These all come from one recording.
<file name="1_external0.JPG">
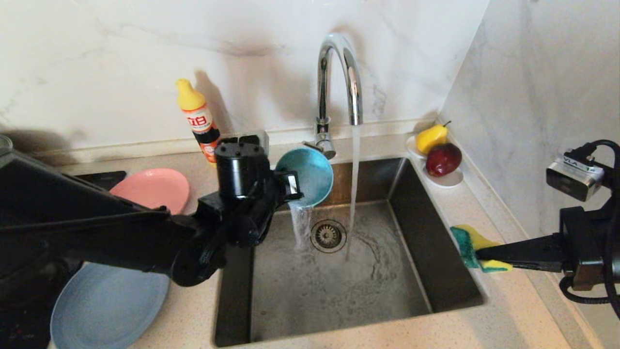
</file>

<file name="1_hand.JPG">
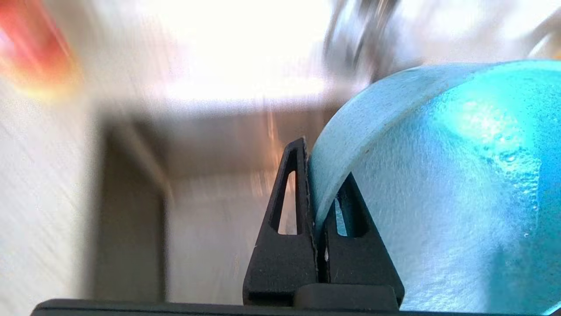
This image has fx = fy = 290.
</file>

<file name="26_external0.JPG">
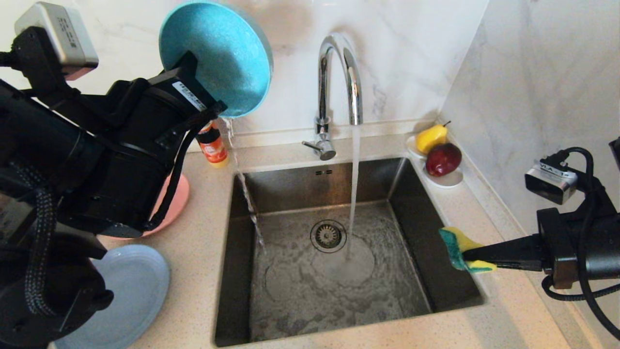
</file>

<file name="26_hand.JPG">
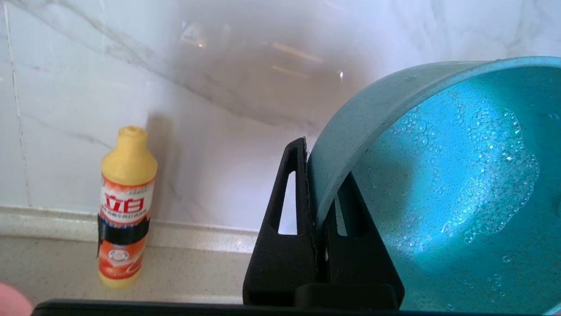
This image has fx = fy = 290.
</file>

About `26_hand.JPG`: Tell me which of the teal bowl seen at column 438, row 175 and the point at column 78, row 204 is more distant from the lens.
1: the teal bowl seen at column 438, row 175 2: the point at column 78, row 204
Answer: 2
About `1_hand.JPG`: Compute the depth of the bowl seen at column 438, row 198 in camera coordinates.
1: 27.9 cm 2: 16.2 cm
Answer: 2
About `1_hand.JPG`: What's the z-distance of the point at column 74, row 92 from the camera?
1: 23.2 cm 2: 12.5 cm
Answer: 1
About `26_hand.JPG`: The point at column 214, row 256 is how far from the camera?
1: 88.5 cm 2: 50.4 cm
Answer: 2
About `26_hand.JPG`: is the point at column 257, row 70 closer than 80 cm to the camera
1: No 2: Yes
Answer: 2
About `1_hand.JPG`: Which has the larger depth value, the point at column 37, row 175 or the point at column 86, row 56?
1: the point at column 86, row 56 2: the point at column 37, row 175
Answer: 1
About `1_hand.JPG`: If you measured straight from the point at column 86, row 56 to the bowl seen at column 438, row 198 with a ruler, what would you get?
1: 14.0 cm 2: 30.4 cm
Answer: 2
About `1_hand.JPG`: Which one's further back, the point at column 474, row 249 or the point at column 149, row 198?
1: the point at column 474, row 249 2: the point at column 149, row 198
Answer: 2
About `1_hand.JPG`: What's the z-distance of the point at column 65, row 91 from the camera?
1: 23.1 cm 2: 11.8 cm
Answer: 1
